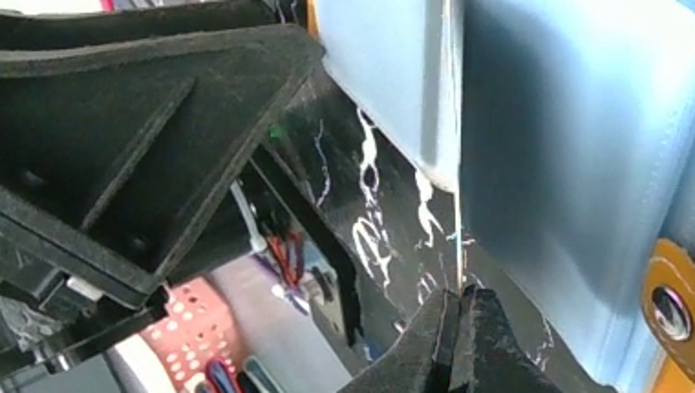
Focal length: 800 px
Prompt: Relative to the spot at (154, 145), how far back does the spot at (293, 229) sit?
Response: ~173 mm.

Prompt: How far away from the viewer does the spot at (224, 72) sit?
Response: ~220 mm.

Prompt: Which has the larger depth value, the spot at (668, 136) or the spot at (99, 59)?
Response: The spot at (99, 59).

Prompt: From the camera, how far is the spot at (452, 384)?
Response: ~93 mm.

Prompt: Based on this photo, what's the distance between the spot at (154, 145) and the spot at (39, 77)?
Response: ~31 mm.

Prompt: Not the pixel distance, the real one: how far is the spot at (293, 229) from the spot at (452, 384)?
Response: ~302 mm.

